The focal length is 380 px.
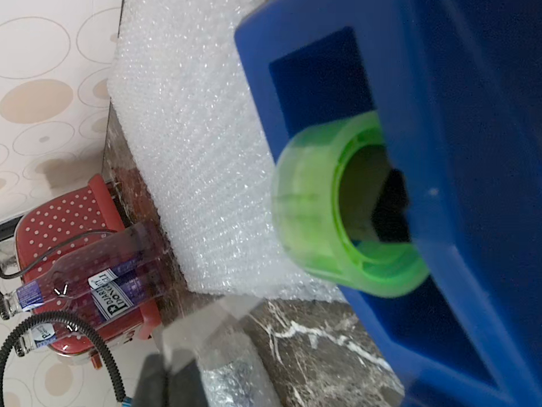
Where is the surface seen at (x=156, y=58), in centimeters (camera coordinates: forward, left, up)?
(31.0, 9.7, 11.7)

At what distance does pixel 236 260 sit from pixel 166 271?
243 mm

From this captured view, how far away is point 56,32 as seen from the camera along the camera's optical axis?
38.4cm

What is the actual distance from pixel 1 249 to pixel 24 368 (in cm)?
32.5

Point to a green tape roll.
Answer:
[336,204]

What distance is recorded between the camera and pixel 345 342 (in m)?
0.254

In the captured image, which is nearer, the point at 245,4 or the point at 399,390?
the point at 245,4

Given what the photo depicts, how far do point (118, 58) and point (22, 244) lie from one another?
370mm

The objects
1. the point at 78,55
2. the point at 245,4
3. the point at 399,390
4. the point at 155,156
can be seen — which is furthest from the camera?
the point at 78,55

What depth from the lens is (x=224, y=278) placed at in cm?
36.1

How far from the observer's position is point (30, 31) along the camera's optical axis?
0.360m

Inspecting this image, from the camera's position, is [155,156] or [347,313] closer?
[347,313]

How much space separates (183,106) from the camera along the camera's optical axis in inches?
11.87

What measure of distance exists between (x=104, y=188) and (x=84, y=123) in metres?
0.118

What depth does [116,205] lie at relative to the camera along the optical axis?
677 mm

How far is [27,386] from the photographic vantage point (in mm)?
755

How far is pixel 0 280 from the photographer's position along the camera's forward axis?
22.40 inches

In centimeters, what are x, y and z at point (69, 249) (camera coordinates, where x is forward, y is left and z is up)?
(58.9, 33.2, -7.4)
